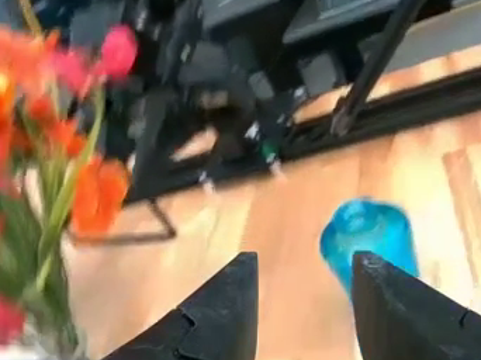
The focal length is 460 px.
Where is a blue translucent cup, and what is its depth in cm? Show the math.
Position in the image: (367, 238)
Edges: (324, 260), (411, 227)
Span in the image = √((411 - 324)² + (260 - 227)²) = 93 px
True span ≈ 6.7 cm
Depth = focal length × true span / span in the image = 460 × 6.7 / 93 = 33.1 cm
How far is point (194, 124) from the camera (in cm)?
39.0
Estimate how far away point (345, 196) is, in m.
0.517
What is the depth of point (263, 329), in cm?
41.7
